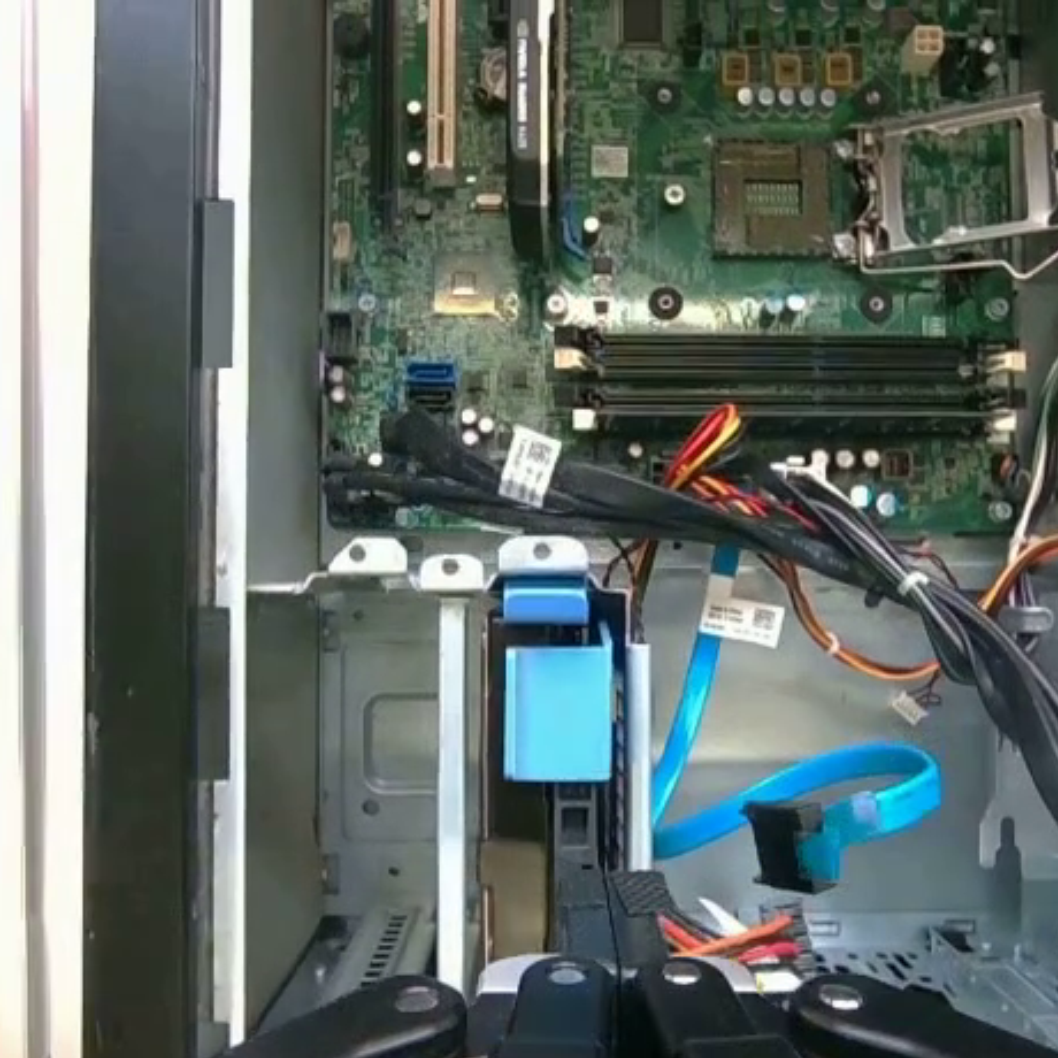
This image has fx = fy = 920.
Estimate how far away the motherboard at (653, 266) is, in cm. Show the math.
Actual size ≈ 23.8 cm
Edge pixels: (327, 266), (1006, 266)
Size in pixels = 1006 - 327 = 679 px
Depth = focal length * actual size / size in pixels = 920 * 23.8 / 679 = 32.2 cm
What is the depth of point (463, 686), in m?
0.183
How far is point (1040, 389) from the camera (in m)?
0.328
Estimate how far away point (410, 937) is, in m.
0.293
